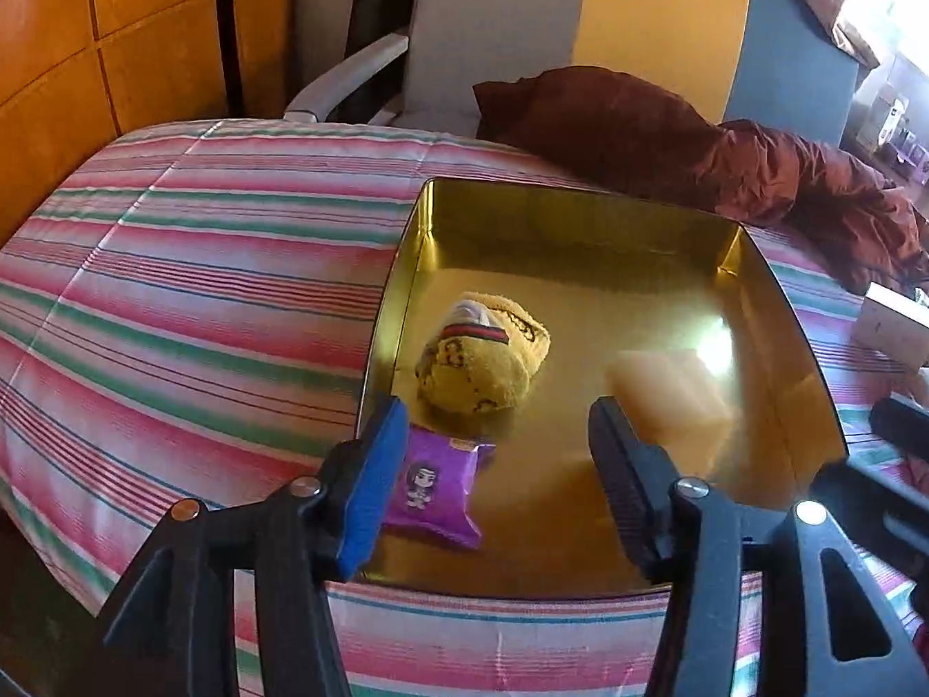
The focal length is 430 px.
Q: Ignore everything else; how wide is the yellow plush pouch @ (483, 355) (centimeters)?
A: 5.5 centimeters
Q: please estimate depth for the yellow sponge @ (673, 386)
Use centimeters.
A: 17.5 centimeters
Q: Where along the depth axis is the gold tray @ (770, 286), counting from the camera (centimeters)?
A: 28.6 centimeters
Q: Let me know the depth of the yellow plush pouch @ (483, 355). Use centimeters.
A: 21.9 centimeters
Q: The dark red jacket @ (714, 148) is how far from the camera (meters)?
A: 0.346 meters
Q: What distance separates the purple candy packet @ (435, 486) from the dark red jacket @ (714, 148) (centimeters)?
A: 36.4 centimeters
